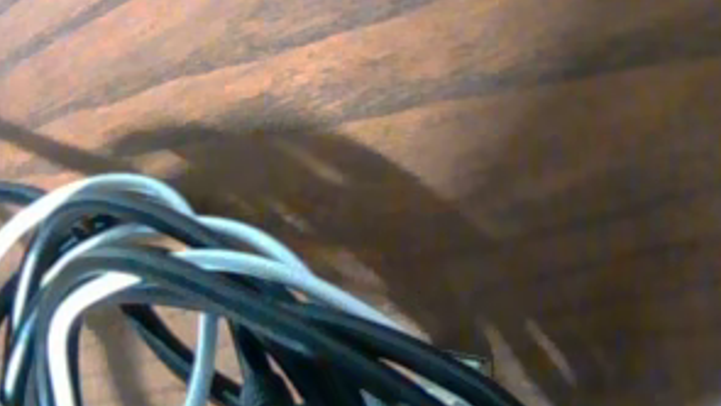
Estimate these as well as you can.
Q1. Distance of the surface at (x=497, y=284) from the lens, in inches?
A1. approximately 4.5 in

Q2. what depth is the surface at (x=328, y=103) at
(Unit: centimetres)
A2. approximately 13.4 cm

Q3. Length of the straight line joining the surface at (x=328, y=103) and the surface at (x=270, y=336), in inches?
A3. approximately 1.6 in

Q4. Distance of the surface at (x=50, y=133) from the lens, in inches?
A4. approximately 7.6 in

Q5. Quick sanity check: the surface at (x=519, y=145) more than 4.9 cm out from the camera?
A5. yes

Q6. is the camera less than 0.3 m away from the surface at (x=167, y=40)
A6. yes

